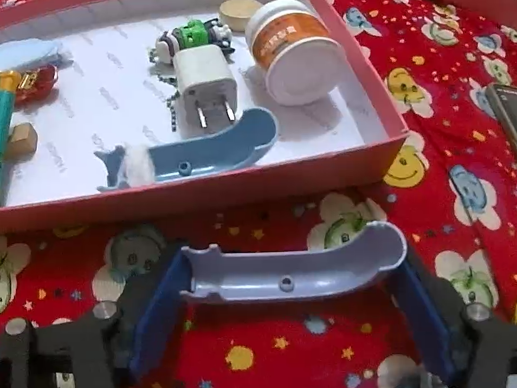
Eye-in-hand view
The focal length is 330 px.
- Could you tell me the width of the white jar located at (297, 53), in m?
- ~0.035 m.
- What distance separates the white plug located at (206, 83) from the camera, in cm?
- ~13.7 cm.
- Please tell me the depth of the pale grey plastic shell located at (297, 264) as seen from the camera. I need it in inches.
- ~4.4 in.
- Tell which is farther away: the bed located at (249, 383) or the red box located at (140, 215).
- The red box.
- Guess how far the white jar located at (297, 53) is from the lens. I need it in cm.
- ~14.1 cm.
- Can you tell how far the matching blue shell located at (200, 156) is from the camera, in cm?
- ~13.5 cm.
